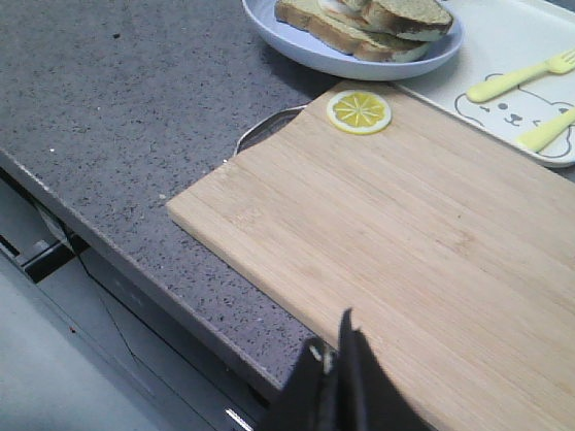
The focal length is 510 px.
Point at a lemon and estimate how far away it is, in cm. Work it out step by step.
Position in the image: (361, 112)
Opposite edges: (327, 112), (391, 112)
Apparent span = 391 - 327 = 64 px
Physical span ≈ 5.7 cm
Depth = focal length * physical span / apparent span = 510 * 5.7 / 64 = 45.4 cm
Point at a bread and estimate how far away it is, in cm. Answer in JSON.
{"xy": [374, 46], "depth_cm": 47.6}
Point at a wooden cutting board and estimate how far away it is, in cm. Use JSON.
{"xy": [500, 286], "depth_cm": 35.0}
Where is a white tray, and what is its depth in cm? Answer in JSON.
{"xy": [511, 35], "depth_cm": 57.8}
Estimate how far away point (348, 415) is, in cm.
8.8
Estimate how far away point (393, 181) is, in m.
0.405
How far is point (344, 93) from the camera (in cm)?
46.4
